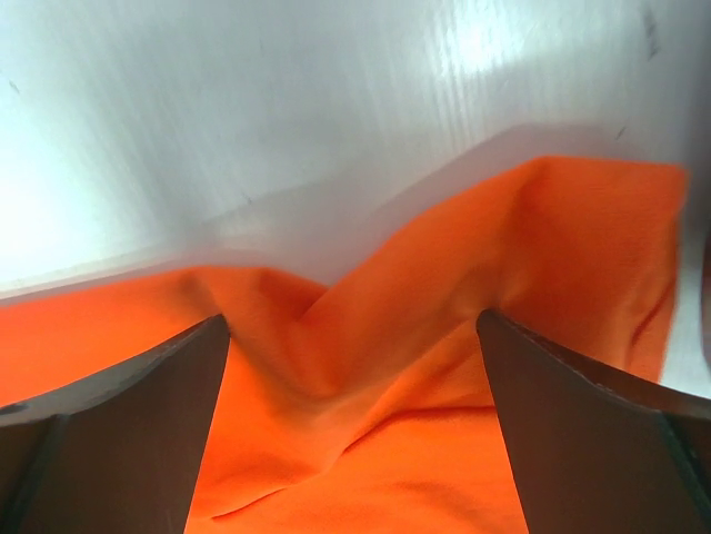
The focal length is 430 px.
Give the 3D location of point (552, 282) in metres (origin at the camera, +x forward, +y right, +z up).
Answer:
(0.130, 0.059, -0.003)

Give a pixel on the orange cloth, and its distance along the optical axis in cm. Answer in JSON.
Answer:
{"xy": [446, 300], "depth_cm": 13.2}

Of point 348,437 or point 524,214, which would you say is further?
point 348,437

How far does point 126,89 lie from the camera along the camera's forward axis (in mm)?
121

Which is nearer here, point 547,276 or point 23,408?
point 23,408

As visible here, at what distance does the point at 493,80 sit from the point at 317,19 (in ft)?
0.159

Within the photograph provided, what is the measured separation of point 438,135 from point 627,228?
57 millimetres

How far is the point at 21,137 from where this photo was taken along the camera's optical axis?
12.9 centimetres

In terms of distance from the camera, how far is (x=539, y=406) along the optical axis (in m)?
0.104

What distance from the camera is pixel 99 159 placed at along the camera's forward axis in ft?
0.433

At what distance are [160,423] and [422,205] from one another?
93 mm

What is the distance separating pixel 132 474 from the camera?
0.087 meters

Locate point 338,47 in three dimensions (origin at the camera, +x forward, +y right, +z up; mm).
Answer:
(112, -5, 59)

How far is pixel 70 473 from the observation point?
6.8 centimetres

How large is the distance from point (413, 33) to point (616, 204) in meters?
0.069

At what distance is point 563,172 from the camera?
4.59 inches

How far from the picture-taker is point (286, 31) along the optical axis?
0.111 meters

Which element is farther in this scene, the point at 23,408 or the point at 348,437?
the point at 348,437
